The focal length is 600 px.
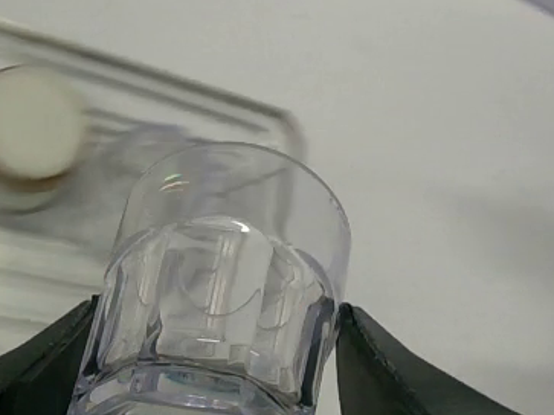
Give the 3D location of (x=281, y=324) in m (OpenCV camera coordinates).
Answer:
(0.001, 0.023, 0.117)

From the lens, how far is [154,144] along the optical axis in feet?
1.606

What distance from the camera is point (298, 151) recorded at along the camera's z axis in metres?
0.556

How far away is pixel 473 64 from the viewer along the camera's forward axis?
0.695 metres

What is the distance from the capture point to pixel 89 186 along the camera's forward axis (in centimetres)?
45.6

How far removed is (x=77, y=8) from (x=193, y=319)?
0.439m

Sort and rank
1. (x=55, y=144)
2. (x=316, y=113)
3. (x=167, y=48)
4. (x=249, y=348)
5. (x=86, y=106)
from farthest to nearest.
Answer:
(x=316, y=113) → (x=167, y=48) → (x=86, y=106) → (x=55, y=144) → (x=249, y=348)

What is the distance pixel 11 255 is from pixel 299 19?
348 mm

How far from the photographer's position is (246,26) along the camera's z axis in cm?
55.8

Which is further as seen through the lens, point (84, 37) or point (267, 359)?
point (84, 37)

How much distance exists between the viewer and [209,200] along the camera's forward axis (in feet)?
0.426

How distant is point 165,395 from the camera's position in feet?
0.325

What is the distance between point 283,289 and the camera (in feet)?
0.397

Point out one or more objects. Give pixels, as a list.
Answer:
- clear glass tumbler [214, 350]

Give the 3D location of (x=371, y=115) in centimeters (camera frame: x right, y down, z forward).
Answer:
(9.4, -9.1, 60.7)

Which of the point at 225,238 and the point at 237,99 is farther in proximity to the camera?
the point at 237,99

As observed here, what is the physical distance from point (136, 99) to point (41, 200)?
14.6 cm

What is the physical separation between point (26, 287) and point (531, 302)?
52.1 cm
